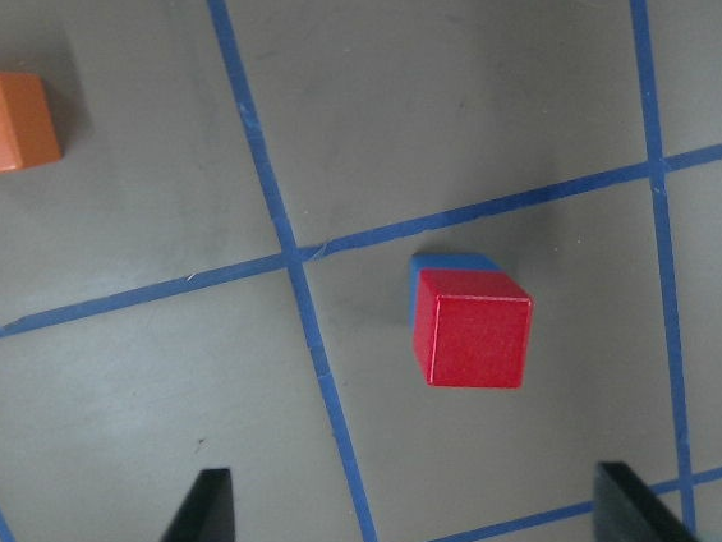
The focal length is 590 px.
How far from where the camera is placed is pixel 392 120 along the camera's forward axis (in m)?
0.353

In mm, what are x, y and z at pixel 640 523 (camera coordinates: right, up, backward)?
(56, -51, -119)

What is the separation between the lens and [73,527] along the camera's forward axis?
0.416m

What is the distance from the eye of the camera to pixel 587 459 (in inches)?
16.81

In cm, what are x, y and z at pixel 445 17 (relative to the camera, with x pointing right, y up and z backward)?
(4.8, 14.5, -33.9)

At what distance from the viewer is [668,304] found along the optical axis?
15.63 inches

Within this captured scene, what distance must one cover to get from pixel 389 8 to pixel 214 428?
28.7cm

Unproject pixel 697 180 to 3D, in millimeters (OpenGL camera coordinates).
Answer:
(213, 57, -375)

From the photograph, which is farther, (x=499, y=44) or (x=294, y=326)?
(x=294, y=326)

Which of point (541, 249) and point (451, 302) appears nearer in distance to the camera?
point (451, 302)

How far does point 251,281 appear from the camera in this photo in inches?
14.76

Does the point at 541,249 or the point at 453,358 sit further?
the point at 541,249

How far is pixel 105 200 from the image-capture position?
0.355 meters

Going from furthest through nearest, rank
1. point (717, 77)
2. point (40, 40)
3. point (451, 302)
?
point (717, 77)
point (40, 40)
point (451, 302)

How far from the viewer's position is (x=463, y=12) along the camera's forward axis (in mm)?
338

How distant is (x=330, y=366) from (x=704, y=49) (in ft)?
0.992

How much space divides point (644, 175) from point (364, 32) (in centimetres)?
19.5

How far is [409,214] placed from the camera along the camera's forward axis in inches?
14.53

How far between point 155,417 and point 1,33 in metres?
0.246

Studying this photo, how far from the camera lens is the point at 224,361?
0.389 metres

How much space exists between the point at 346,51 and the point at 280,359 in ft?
0.643

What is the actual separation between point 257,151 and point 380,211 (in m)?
0.082

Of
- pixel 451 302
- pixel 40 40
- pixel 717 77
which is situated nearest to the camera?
pixel 451 302
